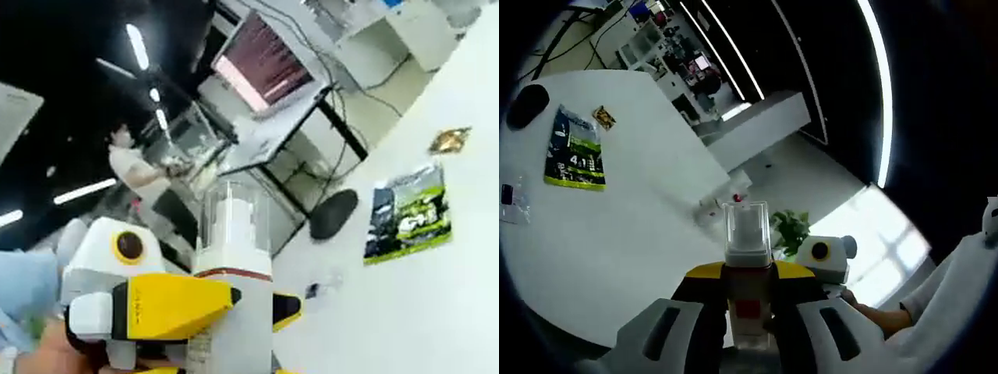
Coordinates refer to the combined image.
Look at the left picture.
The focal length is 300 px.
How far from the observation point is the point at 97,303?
4.30 inches

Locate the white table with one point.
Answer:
[488,305]

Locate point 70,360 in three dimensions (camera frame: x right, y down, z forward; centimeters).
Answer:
(-10.6, 10.0, 13.2)

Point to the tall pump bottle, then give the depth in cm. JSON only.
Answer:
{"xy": [230, 348], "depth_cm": 8.8}

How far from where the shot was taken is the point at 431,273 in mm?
242

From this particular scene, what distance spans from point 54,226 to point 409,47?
17.418 ft

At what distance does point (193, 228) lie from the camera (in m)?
2.340

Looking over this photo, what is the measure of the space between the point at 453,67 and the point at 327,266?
0.549 metres

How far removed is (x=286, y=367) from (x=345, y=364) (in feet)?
0.253

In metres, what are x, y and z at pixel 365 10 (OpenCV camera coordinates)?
(1.209, -1.870, 2.544)

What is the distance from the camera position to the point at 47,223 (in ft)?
13.052

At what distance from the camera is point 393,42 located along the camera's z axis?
3.020 m

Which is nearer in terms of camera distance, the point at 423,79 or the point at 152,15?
the point at 152,15

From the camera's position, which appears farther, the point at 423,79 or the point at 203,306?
the point at 423,79

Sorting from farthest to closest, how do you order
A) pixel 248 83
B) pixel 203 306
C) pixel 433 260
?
pixel 248 83 → pixel 433 260 → pixel 203 306

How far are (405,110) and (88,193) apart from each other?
175.15 inches

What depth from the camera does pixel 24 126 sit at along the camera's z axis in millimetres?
2276

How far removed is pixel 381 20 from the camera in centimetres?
291.0

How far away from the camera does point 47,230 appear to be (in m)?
3.993
